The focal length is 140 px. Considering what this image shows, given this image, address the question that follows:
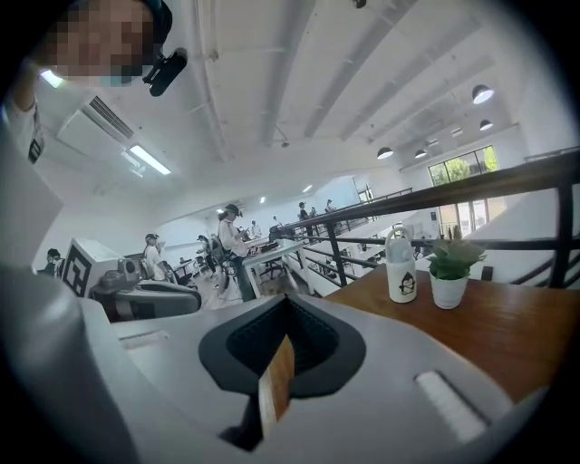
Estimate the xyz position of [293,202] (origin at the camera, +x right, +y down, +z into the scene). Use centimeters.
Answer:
(16.9, -82.1, 450.4)

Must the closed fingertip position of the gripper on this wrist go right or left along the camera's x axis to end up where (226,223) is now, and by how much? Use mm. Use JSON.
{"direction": "left", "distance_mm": 817}

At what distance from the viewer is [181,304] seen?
12.2 cm

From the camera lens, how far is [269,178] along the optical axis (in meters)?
3.849

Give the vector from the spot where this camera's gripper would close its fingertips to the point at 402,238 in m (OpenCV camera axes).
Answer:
(0.311, -0.022, 0.194)

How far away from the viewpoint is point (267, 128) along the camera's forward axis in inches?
122.12

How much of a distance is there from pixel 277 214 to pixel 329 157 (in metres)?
2.573

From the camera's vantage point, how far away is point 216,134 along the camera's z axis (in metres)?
2.439

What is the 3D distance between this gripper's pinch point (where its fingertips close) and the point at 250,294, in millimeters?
2021

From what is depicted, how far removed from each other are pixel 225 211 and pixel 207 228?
10.259 feet

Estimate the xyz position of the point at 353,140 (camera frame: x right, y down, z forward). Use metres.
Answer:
(2.372, -3.146, 4.184)

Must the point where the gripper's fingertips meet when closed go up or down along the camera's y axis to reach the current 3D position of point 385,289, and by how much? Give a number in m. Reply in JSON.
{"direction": "down", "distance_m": 0.161}

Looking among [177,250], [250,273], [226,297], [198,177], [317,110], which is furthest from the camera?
[177,250]

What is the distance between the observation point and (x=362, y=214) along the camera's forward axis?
77.0 centimetres

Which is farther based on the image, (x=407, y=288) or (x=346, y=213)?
(x=346, y=213)

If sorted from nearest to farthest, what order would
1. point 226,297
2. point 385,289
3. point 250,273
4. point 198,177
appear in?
point 385,289 → point 250,273 → point 226,297 → point 198,177

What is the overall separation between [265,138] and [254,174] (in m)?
1.073

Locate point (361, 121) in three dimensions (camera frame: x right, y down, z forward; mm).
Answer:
(2168, -3129, 3194)

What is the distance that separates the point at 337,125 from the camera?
3511mm

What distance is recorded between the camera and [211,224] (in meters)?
4.335

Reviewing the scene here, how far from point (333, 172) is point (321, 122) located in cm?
159.8

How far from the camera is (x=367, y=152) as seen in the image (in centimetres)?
434.8

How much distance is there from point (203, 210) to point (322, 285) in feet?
11.842

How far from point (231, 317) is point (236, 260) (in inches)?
72.52

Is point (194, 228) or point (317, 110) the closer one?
point (317, 110)

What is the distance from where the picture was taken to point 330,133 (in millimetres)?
3865
